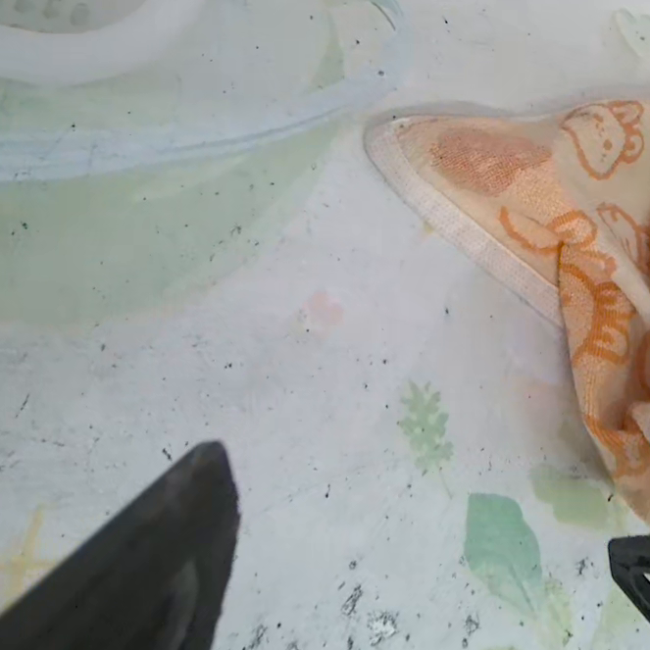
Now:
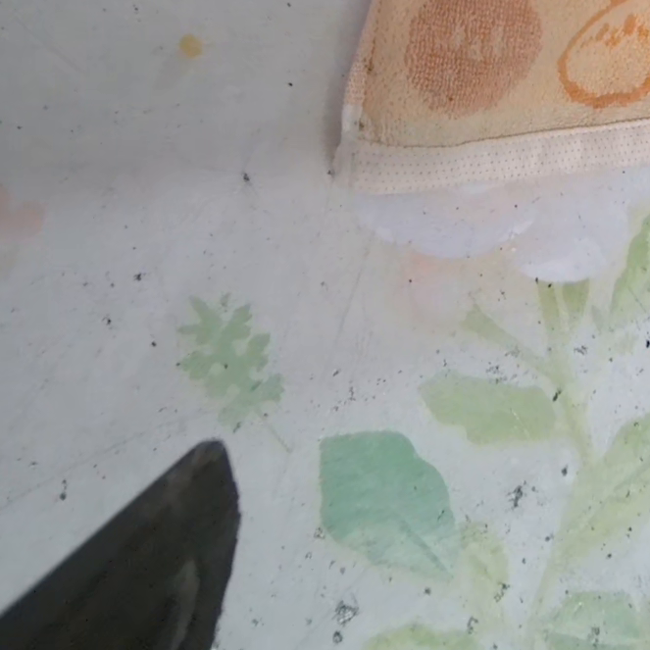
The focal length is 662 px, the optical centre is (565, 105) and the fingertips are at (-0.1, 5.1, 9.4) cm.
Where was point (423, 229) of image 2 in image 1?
[538, 362]
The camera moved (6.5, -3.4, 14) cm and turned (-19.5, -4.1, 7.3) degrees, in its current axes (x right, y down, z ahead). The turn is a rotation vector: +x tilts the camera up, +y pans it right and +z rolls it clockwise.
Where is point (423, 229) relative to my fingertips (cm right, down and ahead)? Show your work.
Same point in image 1: (538, 362)
Lens distortion: small
Corrected for the turn = (538, 362) rotated by (19.5, 4.1, -7.3) degrees = (603, 124)
Parallax in x = 603 - 423 = 180 px
Pixels from centre = 603 - 565 = 38 px
Depth = (focal length · move right - pixels from centre · move ahead) / parallax = (662 · 6.5 - 38 · 14) / 180 = (4303 - 532) / 180 = 3771 / 180 = 20.9 cm
Right of the camera ≈ -4.5 cm
Down from the camera ≈ 3.6 cm
From the fingertips = (right, down, depth) - fingertips = (-4.5, 3.6, 20.9) - (-0.1, 5.1, 9.4) = (-4.4, -1.5, 11.5) cm
Would closing now pinch that exact spot? no
